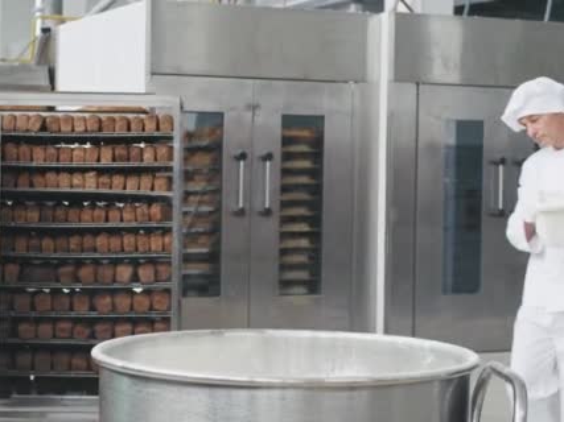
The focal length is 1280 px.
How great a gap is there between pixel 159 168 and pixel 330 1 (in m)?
6.57

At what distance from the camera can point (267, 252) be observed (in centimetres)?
810

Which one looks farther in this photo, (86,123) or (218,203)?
(218,203)

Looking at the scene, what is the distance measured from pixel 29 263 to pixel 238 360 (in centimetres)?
378

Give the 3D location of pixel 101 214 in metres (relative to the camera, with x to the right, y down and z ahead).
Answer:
(-0.89, 0.02, 6.29)

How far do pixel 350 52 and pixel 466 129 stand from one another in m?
0.92

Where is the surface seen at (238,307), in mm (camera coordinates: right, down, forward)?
(-274, 611, 8082)

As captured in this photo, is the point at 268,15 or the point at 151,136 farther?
the point at 268,15

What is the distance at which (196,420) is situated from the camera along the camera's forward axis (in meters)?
2.12

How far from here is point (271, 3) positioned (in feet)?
44.4

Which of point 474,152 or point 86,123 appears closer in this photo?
point 86,123

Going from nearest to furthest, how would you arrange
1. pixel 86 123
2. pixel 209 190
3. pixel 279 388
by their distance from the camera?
1. pixel 279 388
2. pixel 86 123
3. pixel 209 190

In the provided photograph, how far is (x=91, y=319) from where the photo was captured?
6409mm

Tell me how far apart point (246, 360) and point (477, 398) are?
57 cm

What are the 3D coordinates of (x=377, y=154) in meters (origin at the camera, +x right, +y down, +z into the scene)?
(0.62, -0.36, 8.35)

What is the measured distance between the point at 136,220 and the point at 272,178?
1.91m

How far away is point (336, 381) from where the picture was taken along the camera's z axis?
2.10 m

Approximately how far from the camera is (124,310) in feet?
20.6

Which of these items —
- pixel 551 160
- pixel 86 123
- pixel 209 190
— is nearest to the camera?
pixel 551 160

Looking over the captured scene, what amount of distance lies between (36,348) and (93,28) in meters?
2.94

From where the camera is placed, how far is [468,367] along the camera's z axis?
92.4 inches

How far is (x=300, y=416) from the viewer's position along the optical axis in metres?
2.11

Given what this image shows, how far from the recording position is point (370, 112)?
8.39 metres
